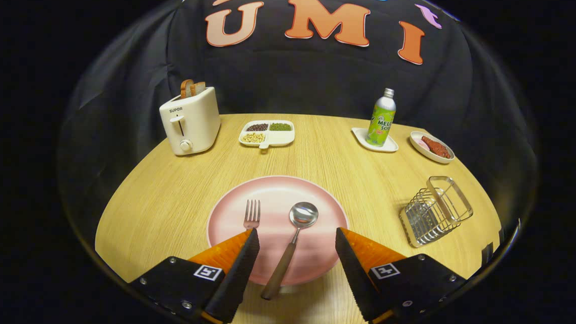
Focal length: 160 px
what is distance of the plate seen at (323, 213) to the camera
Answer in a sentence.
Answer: Seen from the camera, the plate seen at (323, 213) lies at a depth of 0.24 meters.
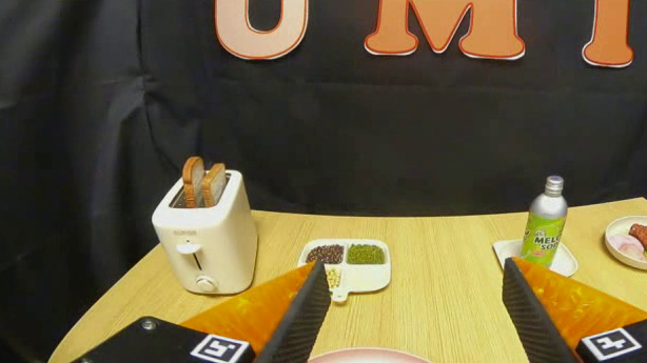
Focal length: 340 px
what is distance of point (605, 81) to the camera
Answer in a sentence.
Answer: Seen from the camera, point (605, 81) lies at a depth of 0.56 meters.
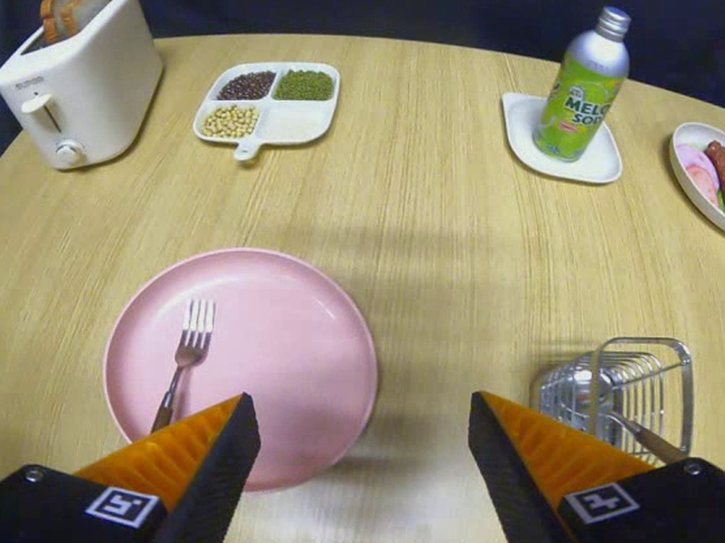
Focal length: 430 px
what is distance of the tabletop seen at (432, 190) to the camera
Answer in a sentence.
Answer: Seen from the camera, the tabletop seen at (432, 190) lies at a depth of 0.39 meters.
